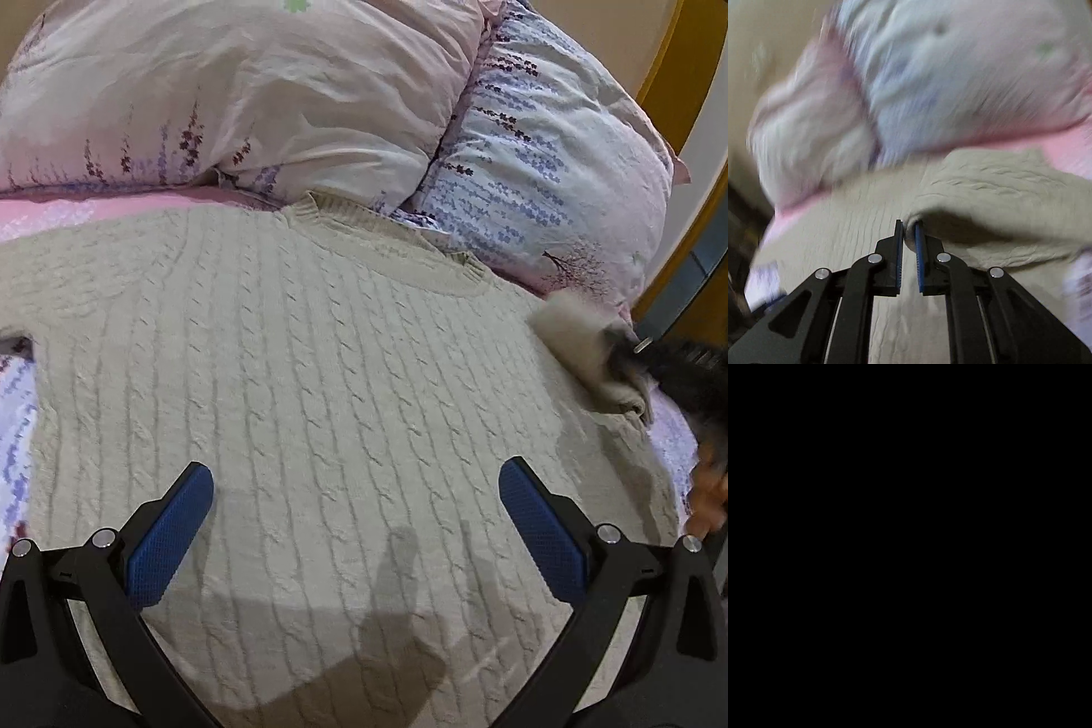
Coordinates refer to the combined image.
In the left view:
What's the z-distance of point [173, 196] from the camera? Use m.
0.252 m
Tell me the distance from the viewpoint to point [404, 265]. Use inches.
11.9 in
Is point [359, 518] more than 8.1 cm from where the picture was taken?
Yes
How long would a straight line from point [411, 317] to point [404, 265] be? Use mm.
80 mm
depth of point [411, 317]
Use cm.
24.4 cm
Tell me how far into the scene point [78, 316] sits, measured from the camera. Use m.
0.134 m
